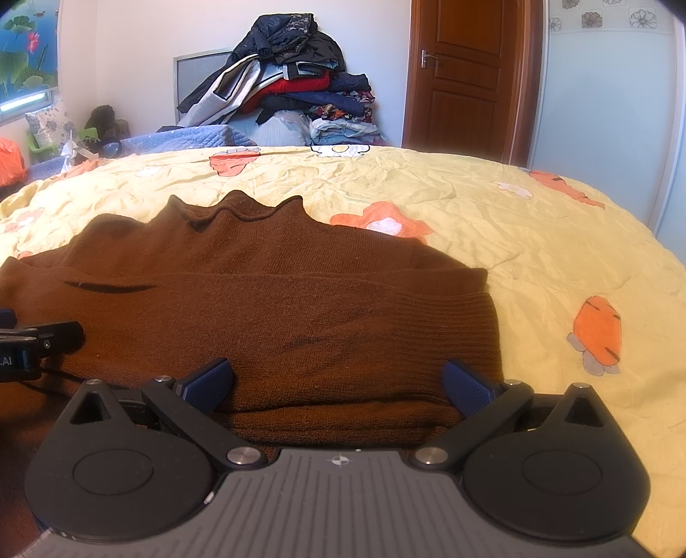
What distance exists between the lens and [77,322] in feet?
0.46

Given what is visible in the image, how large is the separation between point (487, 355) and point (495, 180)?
0.38 meters

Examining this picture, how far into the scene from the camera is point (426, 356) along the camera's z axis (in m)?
0.14

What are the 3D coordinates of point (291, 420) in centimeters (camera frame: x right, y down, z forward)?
(-1.9, 5.3, 11.8)

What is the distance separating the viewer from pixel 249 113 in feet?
5.17

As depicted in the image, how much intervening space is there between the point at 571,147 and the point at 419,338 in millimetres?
1159

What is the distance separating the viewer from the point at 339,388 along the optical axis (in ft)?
0.42

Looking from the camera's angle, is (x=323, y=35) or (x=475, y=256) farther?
(x=323, y=35)

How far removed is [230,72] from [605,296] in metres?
1.83

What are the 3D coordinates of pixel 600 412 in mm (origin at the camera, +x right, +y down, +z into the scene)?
(73, 35, 61)

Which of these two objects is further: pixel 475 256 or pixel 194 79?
pixel 194 79

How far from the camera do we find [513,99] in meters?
1.89

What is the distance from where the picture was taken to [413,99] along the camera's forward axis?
1965 mm

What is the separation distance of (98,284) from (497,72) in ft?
8.75

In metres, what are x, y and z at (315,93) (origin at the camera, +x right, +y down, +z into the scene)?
(-0.141, -1.130, 1.605)

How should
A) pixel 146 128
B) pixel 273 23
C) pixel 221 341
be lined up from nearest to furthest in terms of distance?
pixel 221 341 → pixel 273 23 → pixel 146 128

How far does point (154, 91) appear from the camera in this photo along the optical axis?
187.9 centimetres

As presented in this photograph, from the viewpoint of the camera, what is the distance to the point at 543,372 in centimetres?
14.5

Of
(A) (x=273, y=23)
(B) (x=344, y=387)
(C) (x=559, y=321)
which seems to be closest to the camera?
(B) (x=344, y=387)

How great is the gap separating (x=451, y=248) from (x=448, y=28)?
238.2cm

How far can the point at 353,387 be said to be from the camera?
0.13 m

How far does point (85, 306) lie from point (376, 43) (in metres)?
2.36

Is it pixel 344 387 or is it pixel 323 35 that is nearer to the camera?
pixel 344 387
